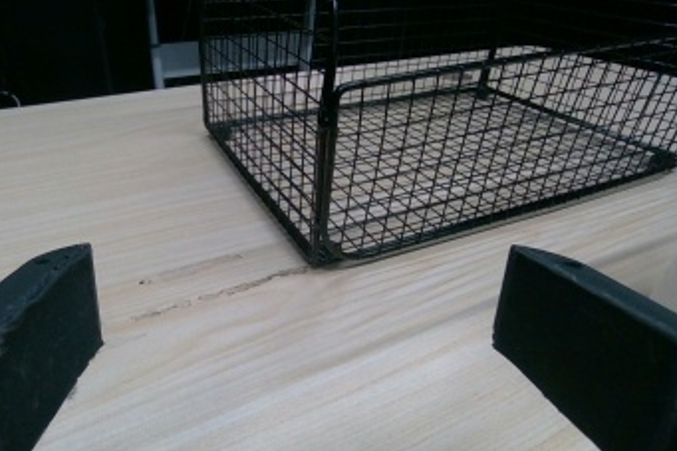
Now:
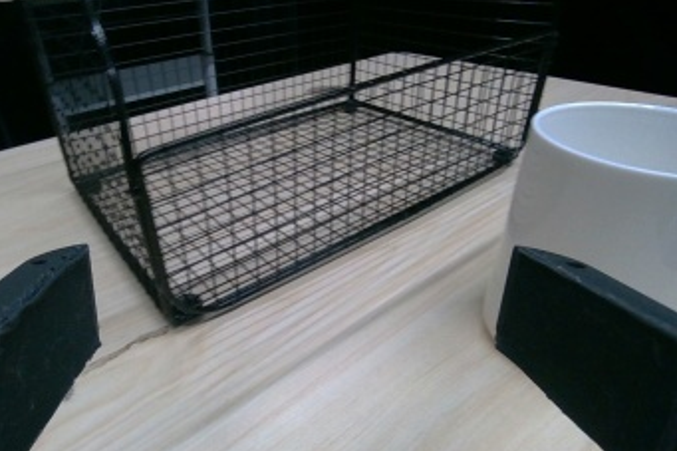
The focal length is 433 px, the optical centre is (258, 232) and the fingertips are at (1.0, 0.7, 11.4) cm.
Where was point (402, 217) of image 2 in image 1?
[546, 204]
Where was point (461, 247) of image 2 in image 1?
[615, 243]
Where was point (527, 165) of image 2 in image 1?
out of view
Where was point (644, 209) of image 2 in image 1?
out of view
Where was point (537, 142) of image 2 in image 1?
out of view
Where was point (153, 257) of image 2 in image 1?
[321, 192]
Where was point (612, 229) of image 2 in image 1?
out of view
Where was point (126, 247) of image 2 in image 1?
[264, 190]
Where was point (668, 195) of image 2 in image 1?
out of view
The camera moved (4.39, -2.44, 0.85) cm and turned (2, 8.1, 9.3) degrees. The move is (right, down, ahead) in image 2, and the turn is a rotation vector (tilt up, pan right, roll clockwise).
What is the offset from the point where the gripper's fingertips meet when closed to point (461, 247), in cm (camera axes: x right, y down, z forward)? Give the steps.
Same point in image 1: (615, 243)
Lens distortion: small
With the camera's turn undone = (615, 243) rotated by (-2, -8.1, -9.3) degrees = (521, 209)
Shift in x = 521 - 461 = 60 px
Pixels from centre = 521 - 258 = 263 px
Depth = (focal length · move right - pixels from centre · move ahead) / shift = (433 · 4.39 - 263 · 0.85) / 60 = (1900.87 - 223.55) / 60 = 1677.32 / 60 = 28.0 cm
Right of the camera = (x - centre x) · depth / focal length = (461 - 258) · 28.0 / 433 = 13.1 cm
Down from the camera = (y - centre y) · depth / focal length = (247 - 232) · 28.0 / 433 = 1.0 cm
From the fingertips = (right, down, depth) - fingertips = (13.1, 1.0, 28.0) - (1.0, 0.7, 11.4) = (12.1, 0.3, 16.6) cm
If I closed now, would that point be between the fingertips? no
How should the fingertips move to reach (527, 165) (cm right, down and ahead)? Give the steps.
Same point in image 1: out of view, so can't triangulate
Depth ≈ 16.5 cm
Right of the camera ≈ 10.4 cm
Down from the camera ≈ -2.6 cm
From the fingertips = (right, down, depth) - fingertips = (10.4, -2.6, 16.5) - (1.0, 0.7, 11.4) = (9.4, -3.3, 5.1) cm
If I closed now, would that point be between the fingertips? no
